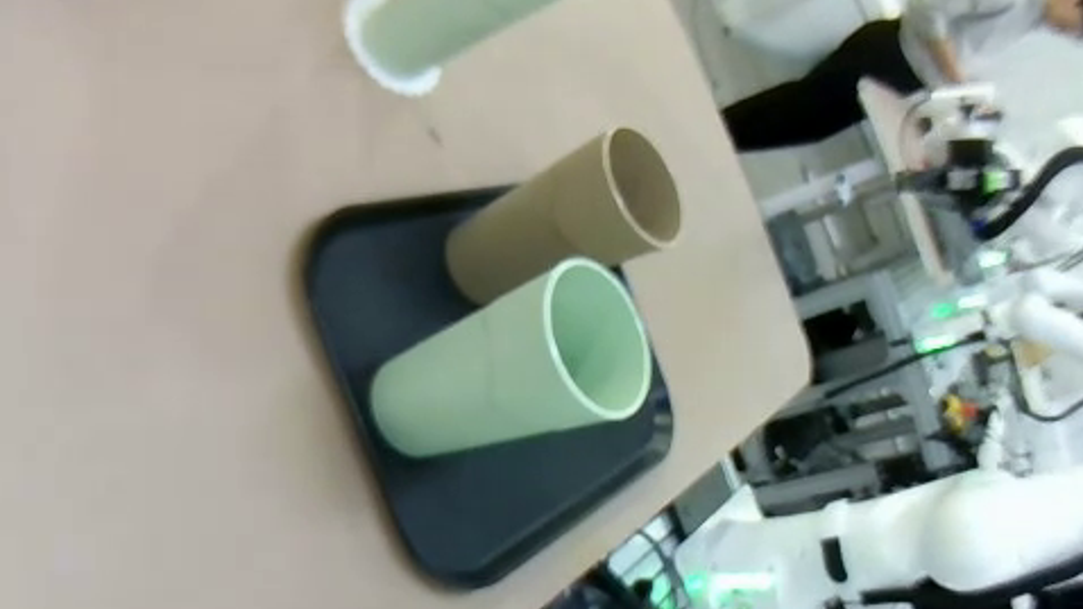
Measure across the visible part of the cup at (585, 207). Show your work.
Actual size ≈ 17.0 cm
Edges: (446, 258), (672, 176)
Size in pixels = √((672 − 446)² + (258 − 176)²) = 240 px
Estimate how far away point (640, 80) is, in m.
0.91
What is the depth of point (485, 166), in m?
0.65
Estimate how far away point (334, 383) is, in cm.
48.4
